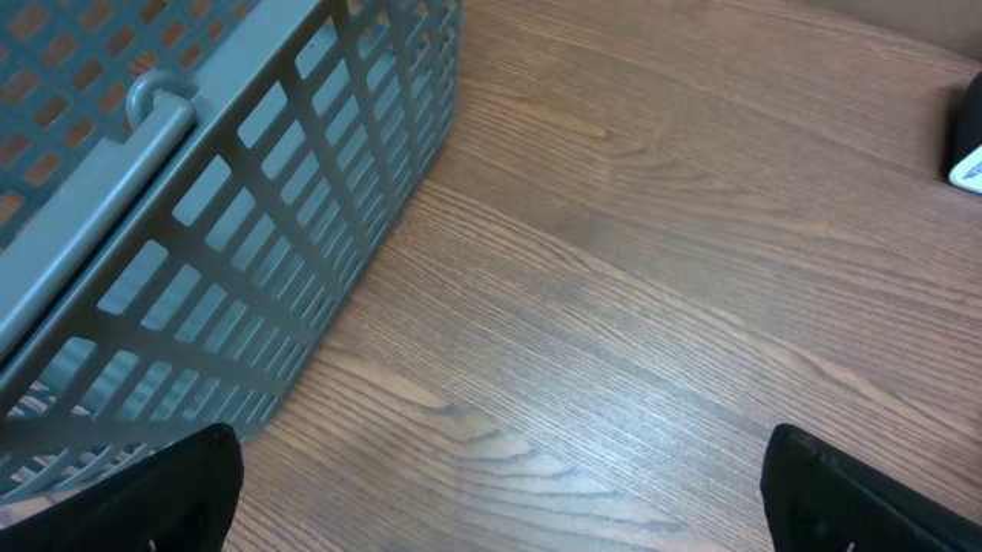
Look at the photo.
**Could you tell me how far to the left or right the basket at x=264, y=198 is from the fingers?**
Laterally, the basket at x=264, y=198 lies away from the gripper tips by 96 mm left.

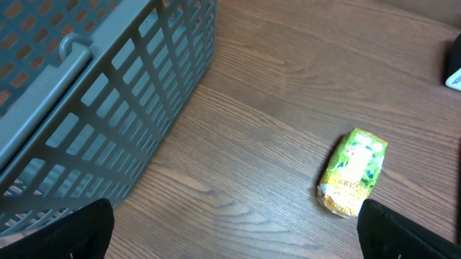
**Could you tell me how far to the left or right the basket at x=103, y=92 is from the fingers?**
Laterally, the basket at x=103, y=92 lies away from the gripper tips by 97 mm left.

